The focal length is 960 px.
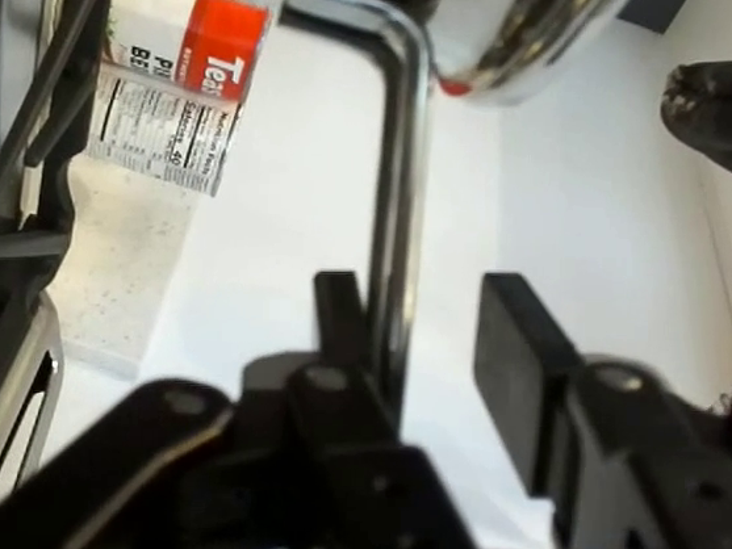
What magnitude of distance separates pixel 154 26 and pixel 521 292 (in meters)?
0.378

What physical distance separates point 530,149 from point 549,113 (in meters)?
0.061

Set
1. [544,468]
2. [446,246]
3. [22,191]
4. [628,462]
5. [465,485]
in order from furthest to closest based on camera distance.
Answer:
[446,246] → [465,485] → [22,191] → [544,468] → [628,462]

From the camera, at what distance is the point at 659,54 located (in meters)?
1.004

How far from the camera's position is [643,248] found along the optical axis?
0.806 m

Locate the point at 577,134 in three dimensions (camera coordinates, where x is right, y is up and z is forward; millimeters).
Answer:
(184, 125, 879)

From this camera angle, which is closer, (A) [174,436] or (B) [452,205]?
(A) [174,436]

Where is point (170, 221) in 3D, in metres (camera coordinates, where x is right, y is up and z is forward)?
(-0.133, 0.036, 0.644)

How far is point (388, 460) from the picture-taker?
10.2 centimetres

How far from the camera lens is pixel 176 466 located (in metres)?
0.107

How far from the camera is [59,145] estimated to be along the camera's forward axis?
1.468 ft

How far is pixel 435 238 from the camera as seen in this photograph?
0.742m

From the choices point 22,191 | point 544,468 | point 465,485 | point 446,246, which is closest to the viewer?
point 544,468

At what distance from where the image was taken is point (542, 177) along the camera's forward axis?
0.825m

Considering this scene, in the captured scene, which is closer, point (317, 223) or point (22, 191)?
point (22, 191)

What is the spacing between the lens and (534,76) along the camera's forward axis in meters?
0.129

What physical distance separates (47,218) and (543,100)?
0.549 meters

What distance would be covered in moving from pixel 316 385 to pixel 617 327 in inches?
25.49

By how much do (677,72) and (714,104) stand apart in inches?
1.03

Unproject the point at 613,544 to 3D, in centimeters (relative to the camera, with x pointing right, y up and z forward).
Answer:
(2.5, -2.7, 10.5)

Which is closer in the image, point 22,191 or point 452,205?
point 22,191

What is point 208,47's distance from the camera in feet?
1.612

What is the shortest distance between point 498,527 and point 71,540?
0.538 metres
